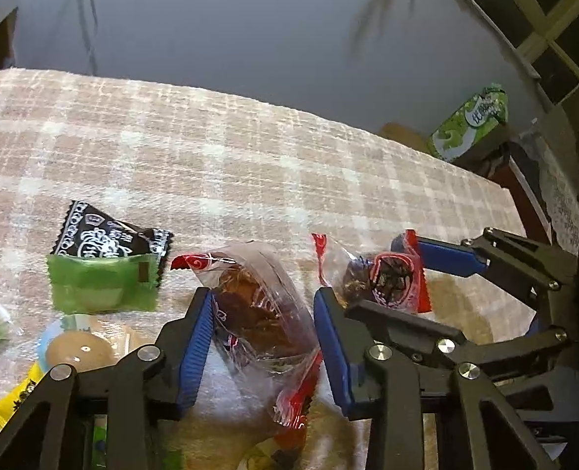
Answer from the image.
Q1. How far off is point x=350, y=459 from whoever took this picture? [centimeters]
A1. Around 13cm.

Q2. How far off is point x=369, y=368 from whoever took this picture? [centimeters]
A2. Around 8cm.

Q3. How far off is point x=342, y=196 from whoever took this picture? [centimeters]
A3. Around 20cm.

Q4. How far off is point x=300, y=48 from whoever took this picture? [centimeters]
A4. Around 55cm.

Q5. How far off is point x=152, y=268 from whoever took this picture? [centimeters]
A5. Around 12cm.

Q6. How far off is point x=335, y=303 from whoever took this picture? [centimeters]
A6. Around 11cm.

